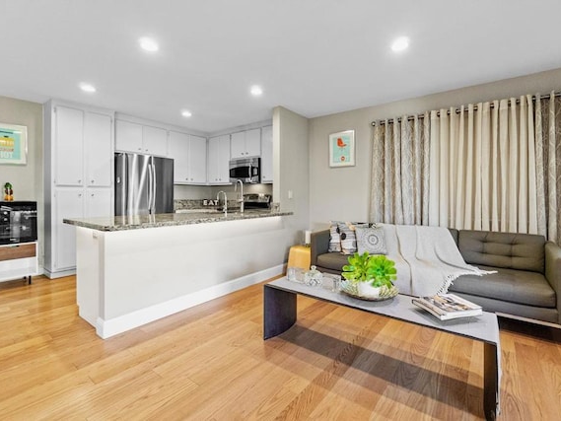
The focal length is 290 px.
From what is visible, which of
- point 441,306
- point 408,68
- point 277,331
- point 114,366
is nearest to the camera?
point 441,306

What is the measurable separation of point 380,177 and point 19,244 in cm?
487

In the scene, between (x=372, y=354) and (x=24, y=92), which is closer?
(x=372, y=354)

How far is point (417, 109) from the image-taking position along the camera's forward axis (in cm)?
370

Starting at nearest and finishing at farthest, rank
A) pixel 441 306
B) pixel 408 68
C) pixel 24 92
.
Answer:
pixel 441 306 → pixel 408 68 → pixel 24 92

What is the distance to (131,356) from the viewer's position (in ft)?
7.07

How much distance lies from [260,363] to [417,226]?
245cm

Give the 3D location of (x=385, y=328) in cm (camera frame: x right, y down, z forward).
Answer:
(96, 107, 256)

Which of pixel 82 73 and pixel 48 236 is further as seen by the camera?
pixel 48 236

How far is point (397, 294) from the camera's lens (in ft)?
6.69

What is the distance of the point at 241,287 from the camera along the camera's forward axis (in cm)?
362

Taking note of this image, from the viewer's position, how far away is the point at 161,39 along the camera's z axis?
2.45m

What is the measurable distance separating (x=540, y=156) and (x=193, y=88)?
3.91m

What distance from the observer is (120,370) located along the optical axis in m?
1.99

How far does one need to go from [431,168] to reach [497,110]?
89cm

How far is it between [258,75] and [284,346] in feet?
8.88

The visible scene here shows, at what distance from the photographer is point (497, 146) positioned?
313 centimetres

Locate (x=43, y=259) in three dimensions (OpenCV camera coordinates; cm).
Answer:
(-345, 72, 433)

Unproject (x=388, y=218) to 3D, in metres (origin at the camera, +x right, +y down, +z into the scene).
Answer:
(1.50, 0.11, 3.91)

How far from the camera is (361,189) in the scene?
4.24 meters

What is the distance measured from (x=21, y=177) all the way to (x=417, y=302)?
5147mm

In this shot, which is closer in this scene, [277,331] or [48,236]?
[277,331]

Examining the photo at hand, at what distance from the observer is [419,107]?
3688 millimetres
